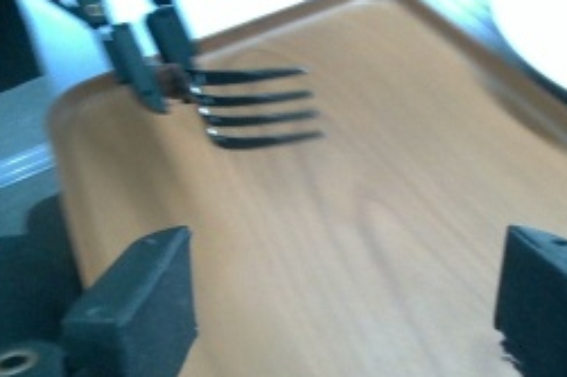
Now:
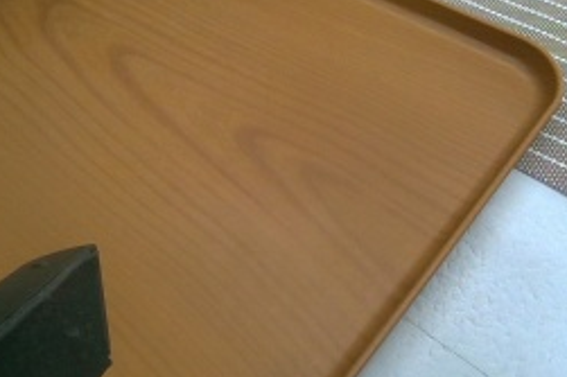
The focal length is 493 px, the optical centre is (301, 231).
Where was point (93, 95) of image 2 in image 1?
[328, 238]
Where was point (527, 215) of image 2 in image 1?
out of view
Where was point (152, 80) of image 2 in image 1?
[392, 240]
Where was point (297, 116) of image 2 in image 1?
hidden
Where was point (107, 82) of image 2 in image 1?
[345, 226]
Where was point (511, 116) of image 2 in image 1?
out of view
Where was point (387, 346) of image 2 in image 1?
out of view
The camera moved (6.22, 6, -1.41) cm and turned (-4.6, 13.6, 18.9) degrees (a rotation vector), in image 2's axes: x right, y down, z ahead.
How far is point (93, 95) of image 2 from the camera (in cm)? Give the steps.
In image 1: (328, 238)
Lens distortion: small
Corrected for the turn = (328, 238) rotated by (4.6, -13.6, -18.9) degrees = (206, 209)
Shift in y = 209 − 95 = 114 px
Pixels from centre = 209 − 231 = -22 px
Depth = (focal length × move down − pixels from centre × move ahead) / shift = (493 × 6 − (-22) × (-1.41)) / 114 = (2958 − 31.02) / 114 = 2926.98 / 114 = 25.7 cm
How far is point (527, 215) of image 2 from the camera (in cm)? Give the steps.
In image 1: out of view, so can't triangulate
Estimated depth ≈ 20.8 cm
